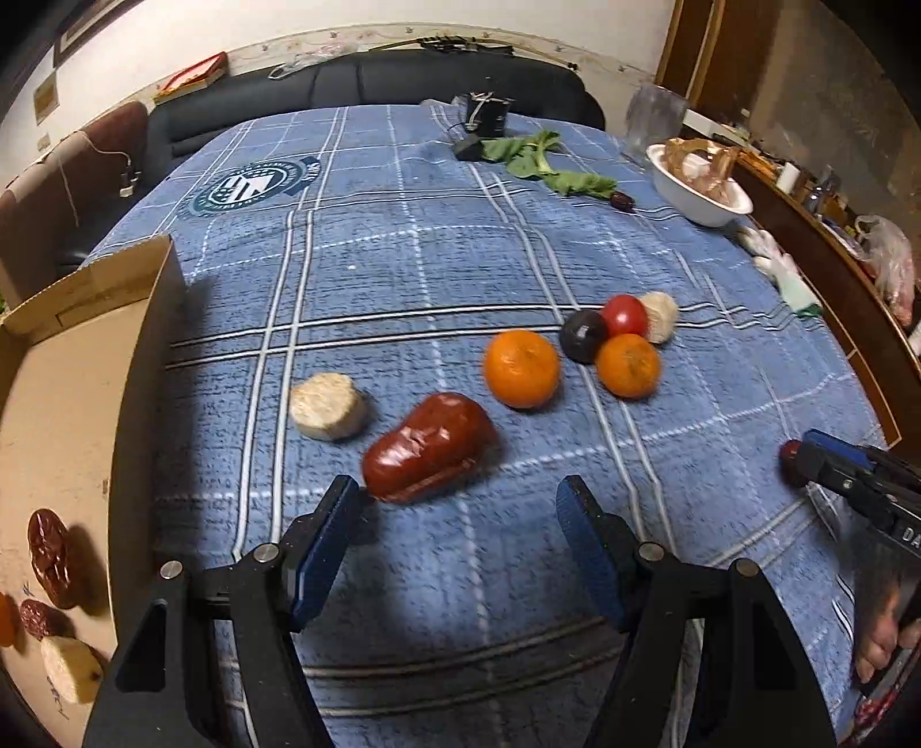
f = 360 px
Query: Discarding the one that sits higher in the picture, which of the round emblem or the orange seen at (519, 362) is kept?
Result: The orange
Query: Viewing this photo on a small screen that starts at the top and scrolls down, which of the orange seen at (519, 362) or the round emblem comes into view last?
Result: The orange
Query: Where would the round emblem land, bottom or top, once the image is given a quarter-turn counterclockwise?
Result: Bottom
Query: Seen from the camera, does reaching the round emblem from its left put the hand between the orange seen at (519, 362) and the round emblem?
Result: No
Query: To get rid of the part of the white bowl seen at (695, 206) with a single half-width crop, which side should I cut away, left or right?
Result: Right
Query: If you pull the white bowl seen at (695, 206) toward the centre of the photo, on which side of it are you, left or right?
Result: Left
